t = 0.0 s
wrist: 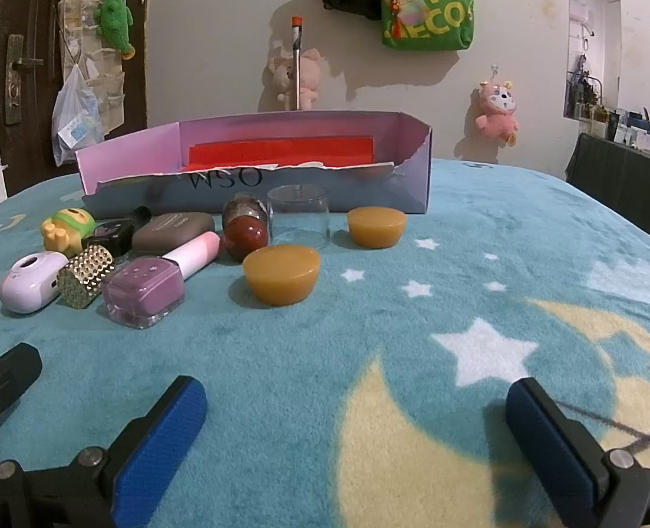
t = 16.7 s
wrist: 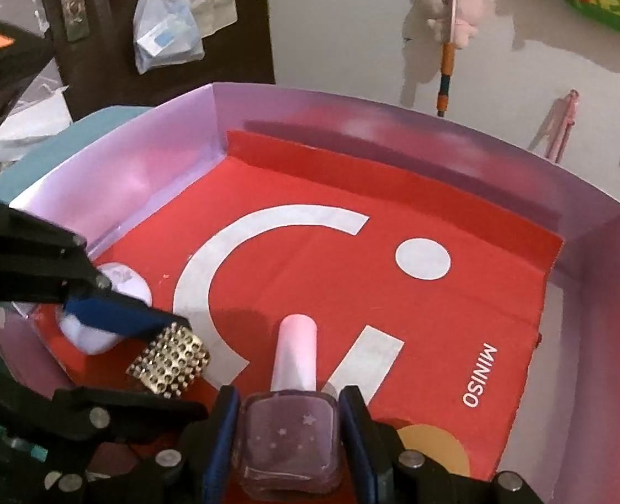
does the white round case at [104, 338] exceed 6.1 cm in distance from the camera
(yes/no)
Yes.
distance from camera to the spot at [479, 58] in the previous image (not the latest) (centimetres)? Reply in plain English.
113.0 cm from the camera.
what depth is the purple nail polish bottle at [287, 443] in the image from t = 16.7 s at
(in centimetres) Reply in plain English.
Its depth is about 9.2 cm.
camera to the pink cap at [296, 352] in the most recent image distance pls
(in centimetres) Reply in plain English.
Approximately 12.7 cm.
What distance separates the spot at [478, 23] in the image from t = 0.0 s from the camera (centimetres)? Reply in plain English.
The spot at [478, 23] in the image from t = 0.0 s sits about 106.3 cm away.
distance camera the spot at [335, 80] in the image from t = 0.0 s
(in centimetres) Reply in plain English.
Estimated at 123.8 cm.
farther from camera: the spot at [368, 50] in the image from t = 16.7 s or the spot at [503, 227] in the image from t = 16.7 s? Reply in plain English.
The spot at [368, 50] in the image from t = 16.7 s is further away.
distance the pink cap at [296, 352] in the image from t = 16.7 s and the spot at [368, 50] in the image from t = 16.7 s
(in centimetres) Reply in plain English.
approx 116.6 cm
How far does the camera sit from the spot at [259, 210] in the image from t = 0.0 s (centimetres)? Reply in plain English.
I'd estimate 22.2 cm.
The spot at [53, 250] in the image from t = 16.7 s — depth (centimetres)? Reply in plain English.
The spot at [53, 250] in the image from t = 16.7 s sits about 11.6 cm away.
